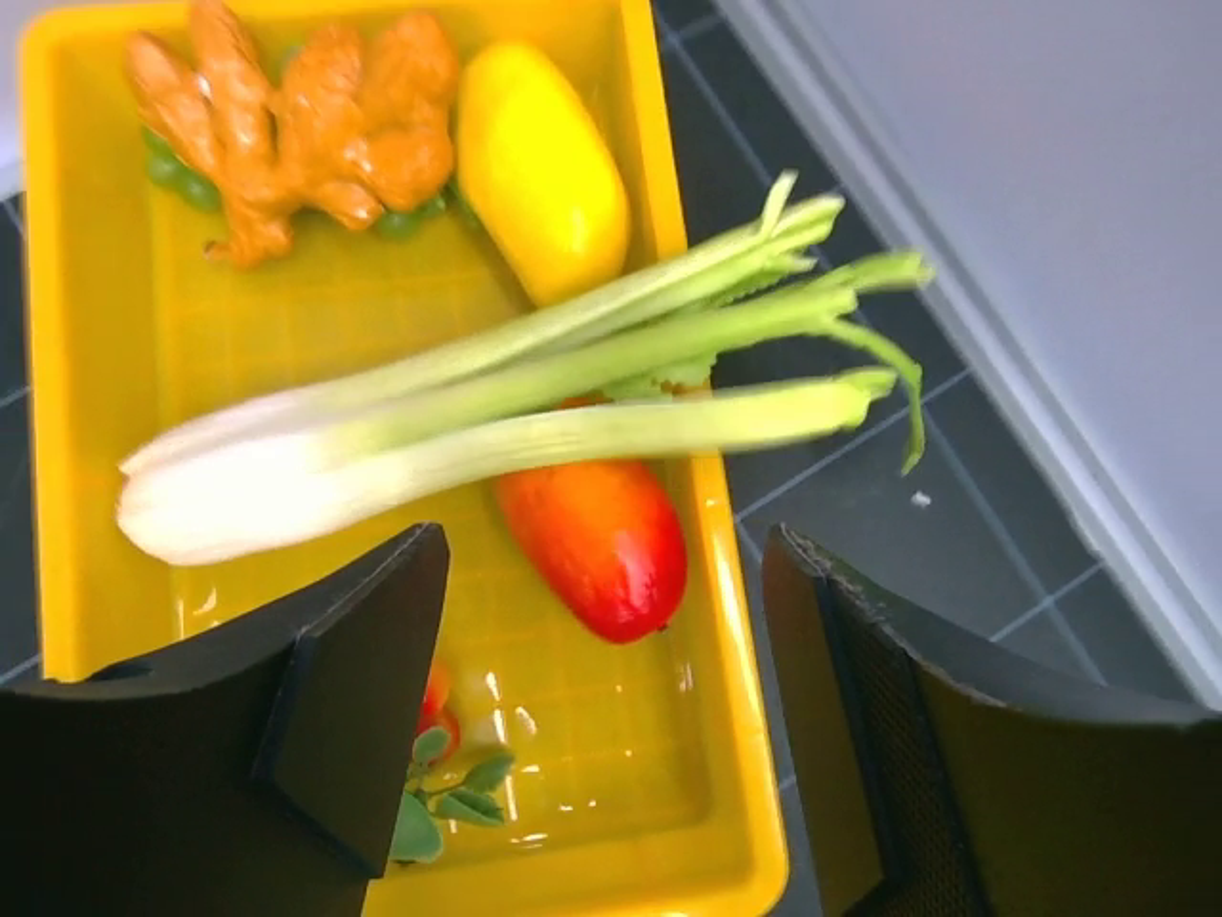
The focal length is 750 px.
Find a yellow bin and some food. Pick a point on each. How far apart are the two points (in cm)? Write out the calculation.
Yellow bin: pixel (638, 801), depth ≈ 31.7 cm
Food: pixel (350, 142), depth ≈ 29.0 cm
Gap in the image plane ≈ 29.2 cm
Depth gap = 31.7 − 29.0 = 2.7 cm
Distance = √(gap in the image plane² + depth gap²) = √(29.2² + 2.7²) = 29.3 cm
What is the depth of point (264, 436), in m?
0.279
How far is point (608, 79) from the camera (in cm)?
33.1
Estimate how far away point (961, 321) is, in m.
0.364
